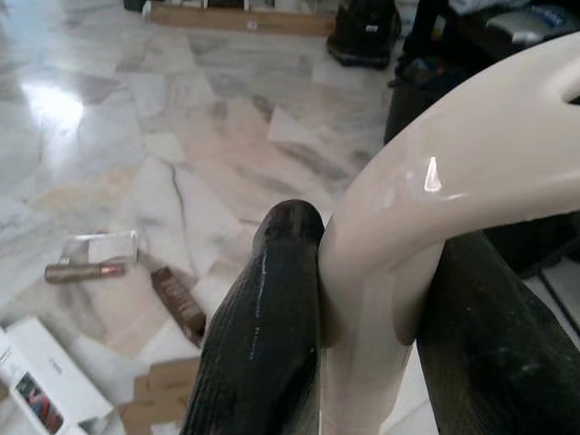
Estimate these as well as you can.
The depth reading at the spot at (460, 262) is 0.069 m.
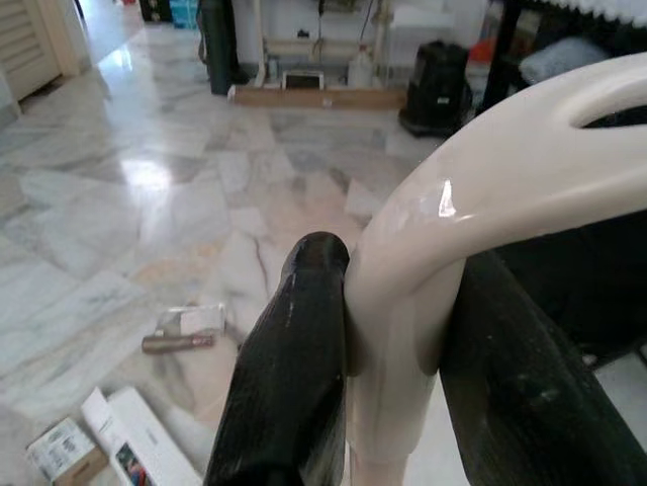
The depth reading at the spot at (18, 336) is 0.961 m.
